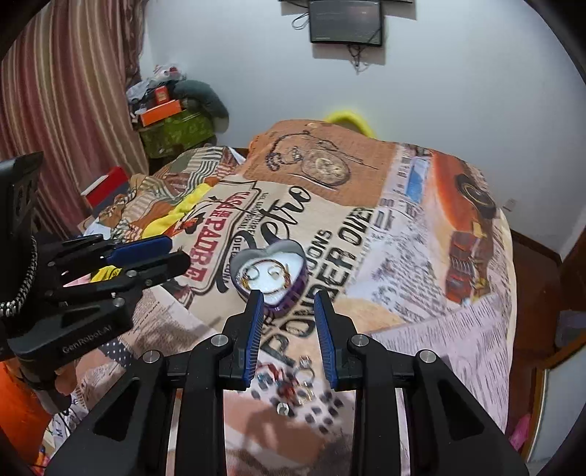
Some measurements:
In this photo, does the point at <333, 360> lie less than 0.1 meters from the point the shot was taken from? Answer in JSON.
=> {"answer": true}
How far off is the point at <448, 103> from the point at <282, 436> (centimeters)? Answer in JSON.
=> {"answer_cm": 145.3}
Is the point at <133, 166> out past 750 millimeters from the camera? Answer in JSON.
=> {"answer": true}
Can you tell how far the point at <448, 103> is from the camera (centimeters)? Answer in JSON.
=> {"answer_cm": 81.8}
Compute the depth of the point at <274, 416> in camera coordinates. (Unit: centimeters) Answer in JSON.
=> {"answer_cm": 16.3}
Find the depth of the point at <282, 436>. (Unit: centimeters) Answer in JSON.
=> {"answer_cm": 14.7}
